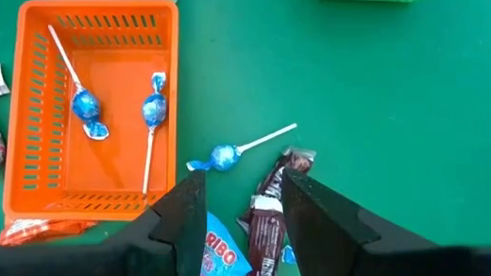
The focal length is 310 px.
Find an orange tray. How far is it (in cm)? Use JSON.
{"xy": [75, 175], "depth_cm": 25.5}
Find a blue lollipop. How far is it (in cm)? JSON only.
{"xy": [154, 104], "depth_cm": 24.6}
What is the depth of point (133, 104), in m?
0.262
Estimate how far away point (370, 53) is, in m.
0.272
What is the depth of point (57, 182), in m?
0.245
